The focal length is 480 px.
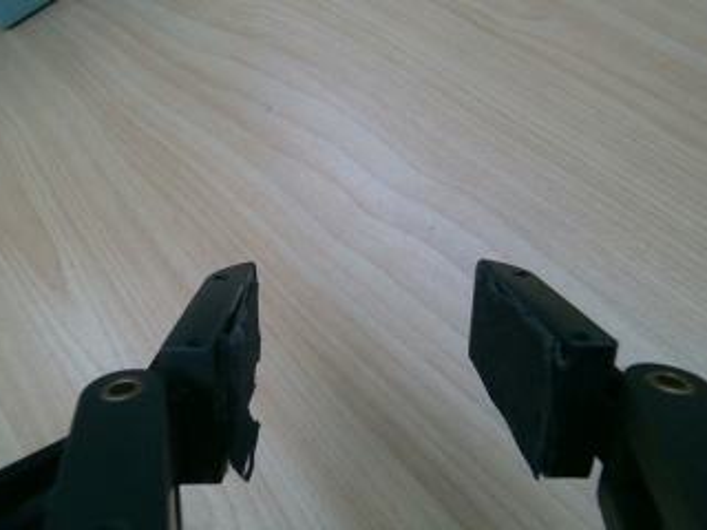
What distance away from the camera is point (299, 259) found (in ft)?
0.582

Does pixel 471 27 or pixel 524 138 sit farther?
pixel 471 27

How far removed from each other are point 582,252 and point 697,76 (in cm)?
9.8

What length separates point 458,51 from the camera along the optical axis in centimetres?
21.6

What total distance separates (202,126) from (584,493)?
0.640ft

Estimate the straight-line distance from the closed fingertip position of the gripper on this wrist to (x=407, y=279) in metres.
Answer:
0.061

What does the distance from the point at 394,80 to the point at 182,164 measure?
9.9 cm

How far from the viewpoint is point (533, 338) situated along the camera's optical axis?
0.077 metres

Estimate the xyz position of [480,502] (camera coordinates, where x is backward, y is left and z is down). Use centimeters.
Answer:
(-14.1, -3.7, 6.9)

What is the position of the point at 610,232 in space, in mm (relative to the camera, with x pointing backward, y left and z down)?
(-175, -91, -11)

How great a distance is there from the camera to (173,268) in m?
0.179

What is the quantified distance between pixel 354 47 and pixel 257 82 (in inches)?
1.88

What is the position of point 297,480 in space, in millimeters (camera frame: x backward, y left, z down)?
(-146, 17, 66)

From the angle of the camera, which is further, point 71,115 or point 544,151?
point 71,115

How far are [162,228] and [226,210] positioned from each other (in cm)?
2.6

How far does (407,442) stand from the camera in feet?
0.489

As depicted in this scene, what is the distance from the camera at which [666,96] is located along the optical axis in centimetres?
19.9

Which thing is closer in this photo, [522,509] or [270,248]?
[522,509]

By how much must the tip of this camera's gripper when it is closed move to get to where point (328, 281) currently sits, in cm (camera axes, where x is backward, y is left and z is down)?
(-6.0, 1.2, 0.0)

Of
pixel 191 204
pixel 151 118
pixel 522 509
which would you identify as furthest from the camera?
pixel 151 118

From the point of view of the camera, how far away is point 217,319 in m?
0.077

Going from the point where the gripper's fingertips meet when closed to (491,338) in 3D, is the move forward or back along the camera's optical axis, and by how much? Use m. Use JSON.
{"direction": "back", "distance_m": 0.020}

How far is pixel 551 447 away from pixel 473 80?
0.565 feet

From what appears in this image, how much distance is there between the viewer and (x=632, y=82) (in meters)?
0.203

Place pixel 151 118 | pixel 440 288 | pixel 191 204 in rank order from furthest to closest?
pixel 151 118 → pixel 191 204 → pixel 440 288

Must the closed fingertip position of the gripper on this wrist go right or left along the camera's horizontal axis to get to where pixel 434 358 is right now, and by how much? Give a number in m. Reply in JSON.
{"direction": "right", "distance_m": 0.024}

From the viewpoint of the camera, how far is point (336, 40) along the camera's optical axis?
0.735 feet
